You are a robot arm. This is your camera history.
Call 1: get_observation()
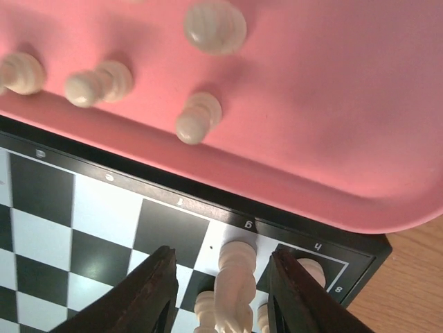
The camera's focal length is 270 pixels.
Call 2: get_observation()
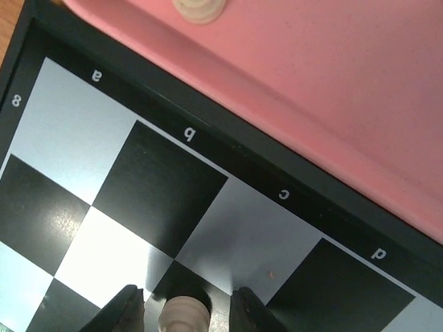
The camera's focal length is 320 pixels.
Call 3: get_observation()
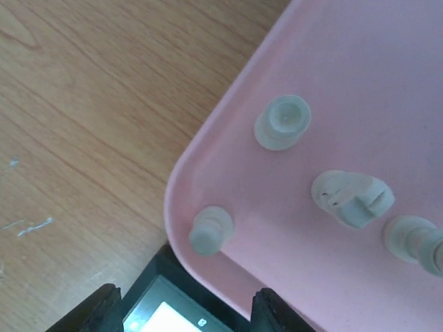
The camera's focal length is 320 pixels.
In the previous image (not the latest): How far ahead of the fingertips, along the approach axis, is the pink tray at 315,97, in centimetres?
Approx. 2.6 cm
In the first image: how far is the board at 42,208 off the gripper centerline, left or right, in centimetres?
Left 8.9 cm
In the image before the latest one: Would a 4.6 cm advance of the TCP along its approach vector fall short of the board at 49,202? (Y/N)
N
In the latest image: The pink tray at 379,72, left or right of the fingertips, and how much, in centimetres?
Right 6.8 cm
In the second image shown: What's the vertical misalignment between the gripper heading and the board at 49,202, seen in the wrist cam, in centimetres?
Up 2.4 cm
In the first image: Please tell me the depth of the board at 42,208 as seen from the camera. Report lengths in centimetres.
Approx. 13.0 cm
